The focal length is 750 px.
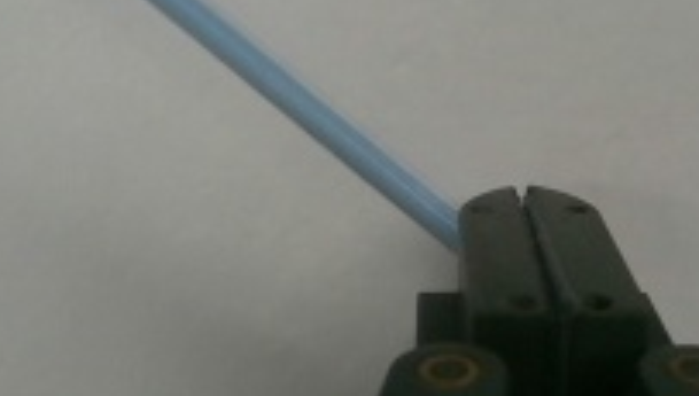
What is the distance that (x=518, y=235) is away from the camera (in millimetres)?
86

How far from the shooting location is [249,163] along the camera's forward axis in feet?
0.402

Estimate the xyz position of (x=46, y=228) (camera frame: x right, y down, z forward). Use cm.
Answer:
(-4.7, 0.5, 12.6)

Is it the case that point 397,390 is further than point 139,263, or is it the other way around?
point 139,263

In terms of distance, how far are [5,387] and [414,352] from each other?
0.079 meters

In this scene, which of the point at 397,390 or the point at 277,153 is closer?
the point at 397,390

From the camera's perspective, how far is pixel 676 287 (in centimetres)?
10.8

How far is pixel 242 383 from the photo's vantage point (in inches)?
4.59

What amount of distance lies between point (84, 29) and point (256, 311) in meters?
0.055

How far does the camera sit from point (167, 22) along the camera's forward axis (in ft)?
0.423

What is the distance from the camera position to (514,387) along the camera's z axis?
7.2 centimetres

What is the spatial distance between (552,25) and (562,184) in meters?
0.026

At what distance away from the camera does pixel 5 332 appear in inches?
4.90

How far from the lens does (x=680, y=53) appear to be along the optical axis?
114 millimetres

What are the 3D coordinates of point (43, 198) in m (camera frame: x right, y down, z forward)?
(-0.048, 0.000, 0.127)

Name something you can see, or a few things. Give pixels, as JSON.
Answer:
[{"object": "thin blue wire", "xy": [191, 22]}]

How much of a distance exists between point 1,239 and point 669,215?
105 mm
